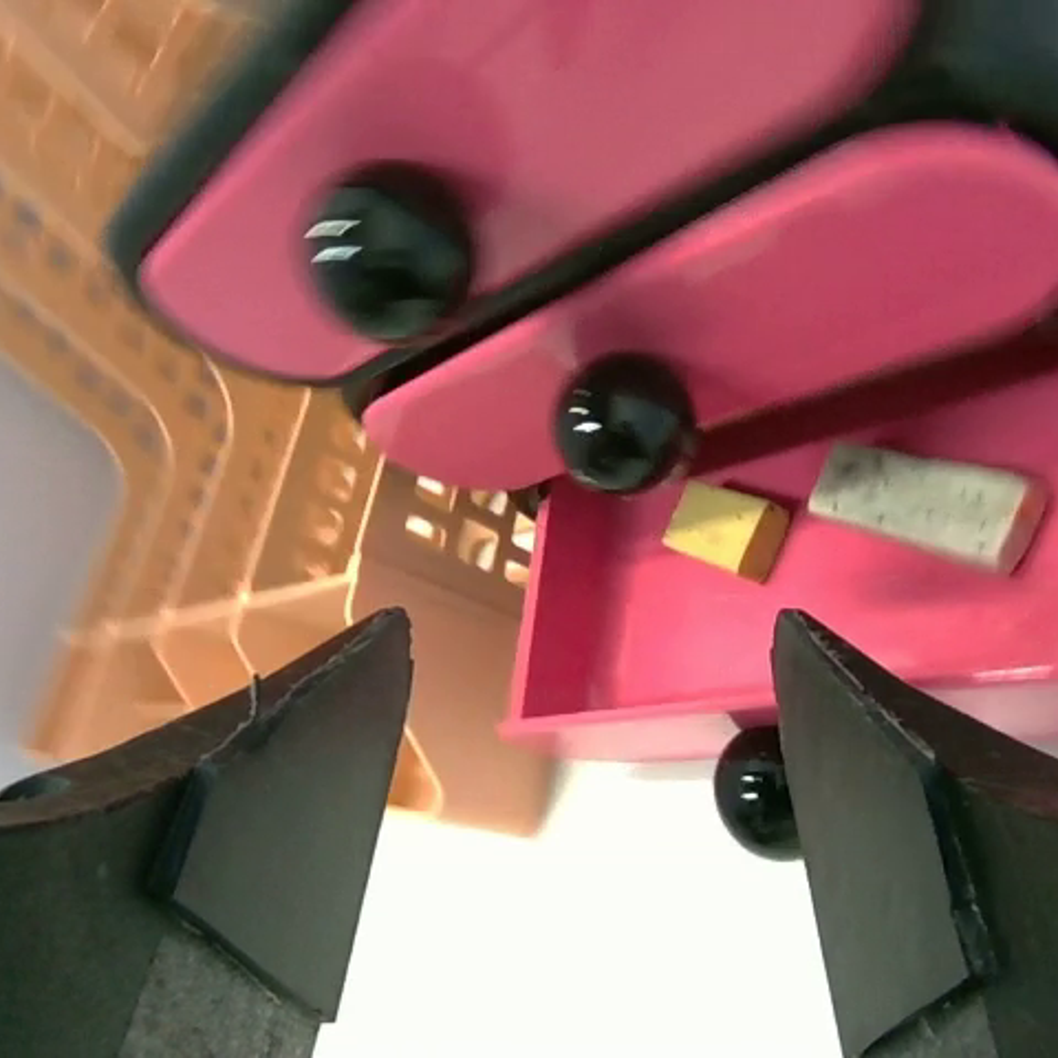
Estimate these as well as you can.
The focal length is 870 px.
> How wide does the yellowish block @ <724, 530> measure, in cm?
My estimate is 2.2 cm.
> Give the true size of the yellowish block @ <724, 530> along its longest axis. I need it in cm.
It measures roughly 3.4 cm.
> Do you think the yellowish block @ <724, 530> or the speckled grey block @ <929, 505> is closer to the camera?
Should be the speckled grey block.
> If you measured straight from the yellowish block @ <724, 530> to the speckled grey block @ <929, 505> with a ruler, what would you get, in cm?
5.8 cm
